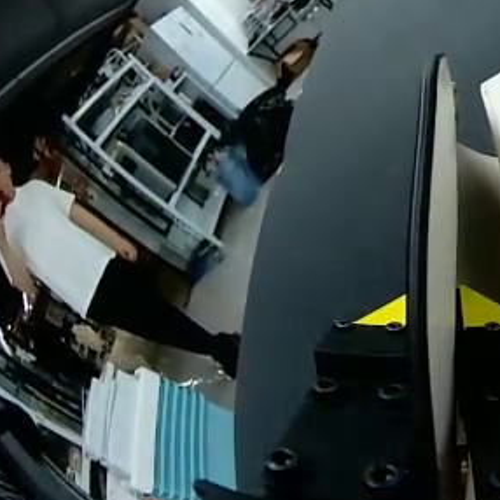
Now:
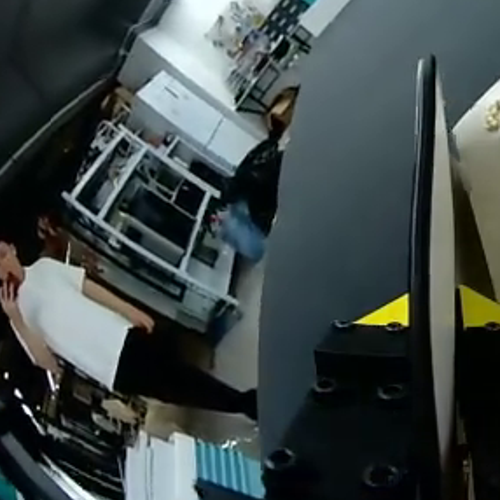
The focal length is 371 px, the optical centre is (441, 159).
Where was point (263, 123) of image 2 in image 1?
[273, 70]
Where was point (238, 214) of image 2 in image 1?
[236, 157]
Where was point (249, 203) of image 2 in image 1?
[247, 147]
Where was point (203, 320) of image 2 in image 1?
[185, 258]
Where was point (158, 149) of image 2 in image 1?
[164, 83]
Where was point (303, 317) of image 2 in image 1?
[295, 273]
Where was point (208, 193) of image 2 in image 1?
[209, 132]
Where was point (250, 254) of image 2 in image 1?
[242, 198]
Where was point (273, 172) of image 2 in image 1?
[279, 123]
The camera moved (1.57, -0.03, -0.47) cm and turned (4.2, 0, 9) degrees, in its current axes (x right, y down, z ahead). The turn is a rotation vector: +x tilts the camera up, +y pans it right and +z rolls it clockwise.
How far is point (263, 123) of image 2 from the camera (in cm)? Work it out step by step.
In image 1: (273, 70)
Lens distortion: too large to triangulate
Estimated depth ≈ 505.9 cm
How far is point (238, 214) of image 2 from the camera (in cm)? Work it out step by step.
In image 1: (236, 157)
Lens distortion: too large to triangulate
Estimated depth ≈ 285.6 cm
